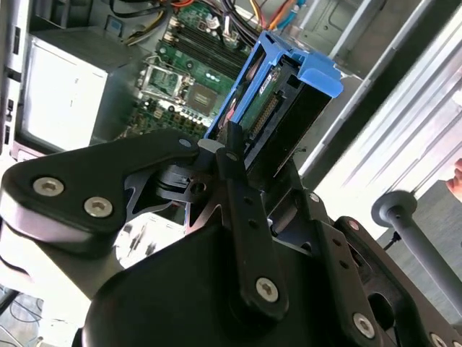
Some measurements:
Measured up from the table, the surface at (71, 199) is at 39.6 cm.
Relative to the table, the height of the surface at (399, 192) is 0.0 cm.
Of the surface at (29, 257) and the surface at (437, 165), the surface at (29, 257) is higher.
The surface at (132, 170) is 37.6 cm above the table.
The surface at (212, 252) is 39.4 cm above the table.
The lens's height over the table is 44.9 cm.
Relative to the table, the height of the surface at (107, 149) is 37.1 cm.
